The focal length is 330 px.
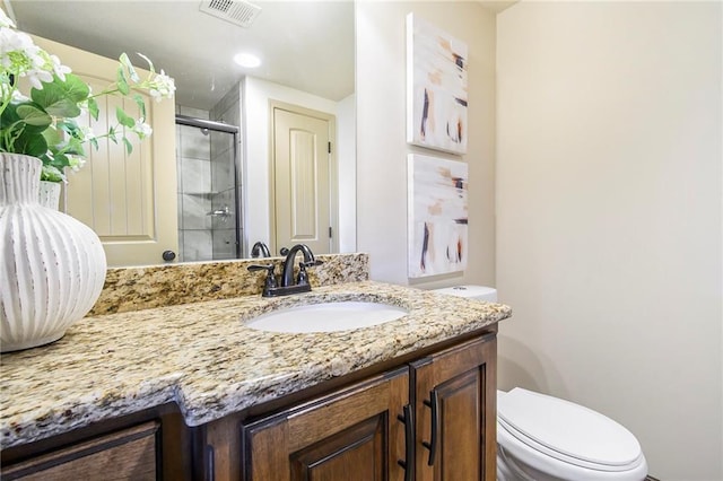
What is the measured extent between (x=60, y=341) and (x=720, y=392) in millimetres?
1961

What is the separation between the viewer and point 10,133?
52cm

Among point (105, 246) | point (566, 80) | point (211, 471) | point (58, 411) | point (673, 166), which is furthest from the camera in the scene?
point (566, 80)

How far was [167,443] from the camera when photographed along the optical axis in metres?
0.44

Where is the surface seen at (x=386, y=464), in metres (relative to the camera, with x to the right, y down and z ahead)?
(0.05, 0.41, 0.59)

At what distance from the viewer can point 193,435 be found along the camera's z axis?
0.44 m

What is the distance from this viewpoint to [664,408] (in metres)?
1.29

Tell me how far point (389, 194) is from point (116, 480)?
1147 mm

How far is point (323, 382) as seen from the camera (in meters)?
0.51

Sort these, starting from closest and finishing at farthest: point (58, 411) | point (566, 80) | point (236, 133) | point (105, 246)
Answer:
1. point (58, 411)
2. point (105, 246)
3. point (236, 133)
4. point (566, 80)

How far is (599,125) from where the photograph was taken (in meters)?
1.44

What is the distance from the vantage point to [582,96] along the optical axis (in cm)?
149

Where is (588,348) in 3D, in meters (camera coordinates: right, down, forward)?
(1.03, 0.49, 1.49)

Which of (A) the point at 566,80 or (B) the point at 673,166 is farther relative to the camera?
(A) the point at 566,80

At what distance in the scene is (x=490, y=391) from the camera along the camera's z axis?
81cm

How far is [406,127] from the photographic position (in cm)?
138

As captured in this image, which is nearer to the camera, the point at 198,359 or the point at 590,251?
the point at 198,359

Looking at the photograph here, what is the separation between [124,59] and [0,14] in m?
0.16

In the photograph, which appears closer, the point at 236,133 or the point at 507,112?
the point at 236,133

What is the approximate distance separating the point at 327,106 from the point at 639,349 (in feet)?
5.25

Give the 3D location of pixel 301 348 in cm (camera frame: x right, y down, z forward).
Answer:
(-10, 18, 54)

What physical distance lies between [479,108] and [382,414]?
1.62 meters

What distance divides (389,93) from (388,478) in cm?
127
